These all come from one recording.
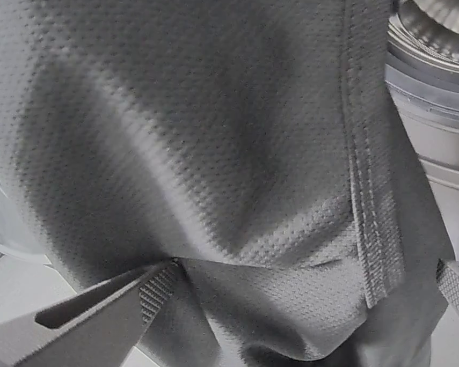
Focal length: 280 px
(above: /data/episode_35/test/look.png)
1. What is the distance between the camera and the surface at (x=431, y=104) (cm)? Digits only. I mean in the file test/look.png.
18.0
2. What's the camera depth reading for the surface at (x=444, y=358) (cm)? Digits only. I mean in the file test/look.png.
27.5
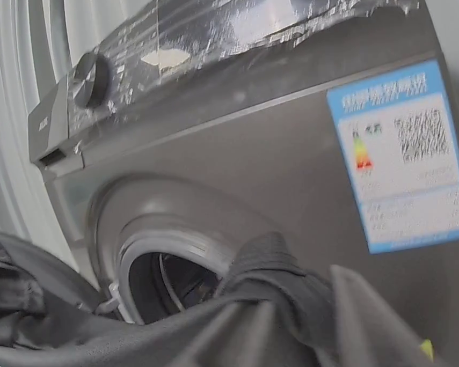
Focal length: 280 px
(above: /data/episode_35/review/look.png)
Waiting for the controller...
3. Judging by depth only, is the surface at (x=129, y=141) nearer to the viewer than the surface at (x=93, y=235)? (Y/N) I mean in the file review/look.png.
Y
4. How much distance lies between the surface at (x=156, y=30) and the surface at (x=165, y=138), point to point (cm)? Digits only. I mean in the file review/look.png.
9.0
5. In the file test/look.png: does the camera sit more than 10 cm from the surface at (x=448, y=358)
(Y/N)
Y
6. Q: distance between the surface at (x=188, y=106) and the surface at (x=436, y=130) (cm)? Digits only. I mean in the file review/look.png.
17.2
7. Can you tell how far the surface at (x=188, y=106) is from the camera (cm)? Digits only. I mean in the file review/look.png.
21.1
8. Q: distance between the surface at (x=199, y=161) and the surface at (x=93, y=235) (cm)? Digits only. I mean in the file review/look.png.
27.8
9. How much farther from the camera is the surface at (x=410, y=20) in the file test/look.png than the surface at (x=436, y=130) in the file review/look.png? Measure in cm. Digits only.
24.9
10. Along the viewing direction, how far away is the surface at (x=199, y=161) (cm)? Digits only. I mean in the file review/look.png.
22.7
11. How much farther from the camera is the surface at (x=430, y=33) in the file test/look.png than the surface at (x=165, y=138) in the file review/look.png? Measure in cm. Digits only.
11.6
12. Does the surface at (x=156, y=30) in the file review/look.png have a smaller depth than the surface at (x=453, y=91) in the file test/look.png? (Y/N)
N
